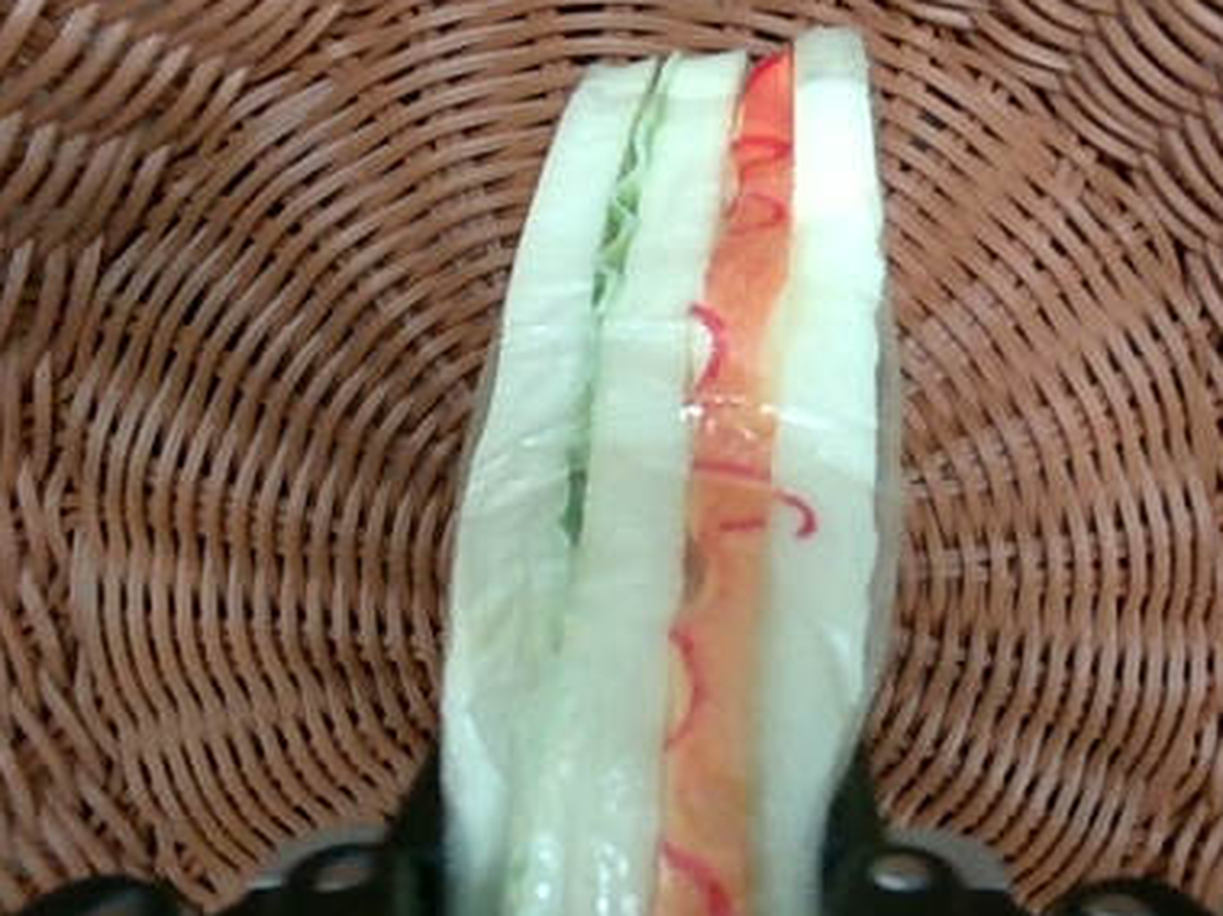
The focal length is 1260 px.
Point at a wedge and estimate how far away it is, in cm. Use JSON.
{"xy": [682, 514], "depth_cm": 13.8}
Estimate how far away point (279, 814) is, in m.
0.233
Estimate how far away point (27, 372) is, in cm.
22.1
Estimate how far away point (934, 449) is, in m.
0.223
